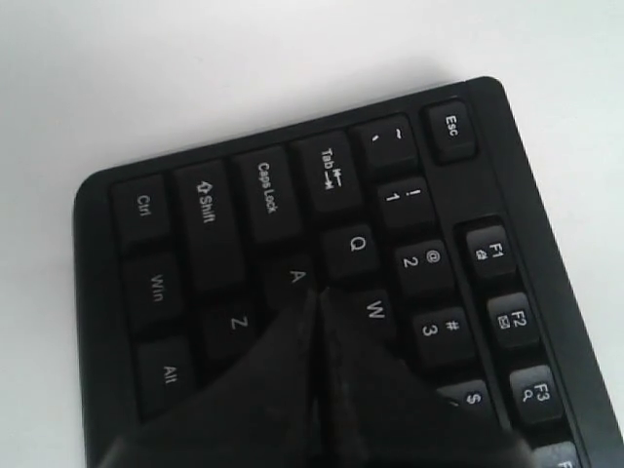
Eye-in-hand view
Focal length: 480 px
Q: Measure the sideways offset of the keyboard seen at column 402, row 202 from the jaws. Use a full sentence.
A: The sideways correction needed to align the end effector with the keyboard seen at column 402, row 202 is 2.5 centimeters right.
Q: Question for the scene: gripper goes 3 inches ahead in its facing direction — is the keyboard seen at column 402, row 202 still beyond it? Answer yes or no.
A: No
